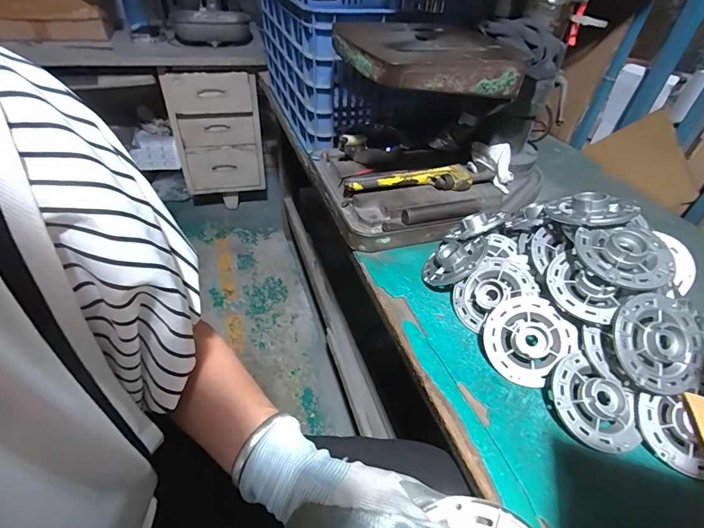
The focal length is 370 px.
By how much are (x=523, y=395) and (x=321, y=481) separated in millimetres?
328

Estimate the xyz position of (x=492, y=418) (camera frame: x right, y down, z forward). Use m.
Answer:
(0.163, 0.179, 0.434)

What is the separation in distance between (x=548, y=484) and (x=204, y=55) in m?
1.678

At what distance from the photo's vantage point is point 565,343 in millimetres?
473

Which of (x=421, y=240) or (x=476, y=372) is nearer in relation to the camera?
(x=476, y=372)

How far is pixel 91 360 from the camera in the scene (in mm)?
219

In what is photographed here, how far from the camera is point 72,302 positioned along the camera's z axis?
20.4 cm

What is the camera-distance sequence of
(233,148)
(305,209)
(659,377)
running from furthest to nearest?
(305,209) > (233,148) > (659,377)

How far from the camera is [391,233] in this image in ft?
2.093

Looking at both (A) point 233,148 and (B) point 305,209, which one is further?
(B) point 305,209

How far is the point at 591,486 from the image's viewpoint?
15.13 inches

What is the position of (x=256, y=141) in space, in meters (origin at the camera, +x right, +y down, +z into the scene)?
(-0.425, -0.543, 1.648)

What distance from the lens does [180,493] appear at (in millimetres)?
351

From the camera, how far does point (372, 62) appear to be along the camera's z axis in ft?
1.696

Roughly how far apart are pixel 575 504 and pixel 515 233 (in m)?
0.368

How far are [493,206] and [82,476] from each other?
0.700 meters

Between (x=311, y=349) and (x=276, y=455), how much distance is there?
1.130 m

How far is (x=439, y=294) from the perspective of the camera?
579 millimetres

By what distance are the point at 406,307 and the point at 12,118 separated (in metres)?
0.477

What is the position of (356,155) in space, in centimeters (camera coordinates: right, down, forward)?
(0.9, -22.0, 75.1)

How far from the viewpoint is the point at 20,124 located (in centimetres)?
16.8

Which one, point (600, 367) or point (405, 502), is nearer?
point (405, 502)

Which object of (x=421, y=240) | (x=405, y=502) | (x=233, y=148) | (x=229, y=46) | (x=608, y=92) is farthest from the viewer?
(x=233, y=148)
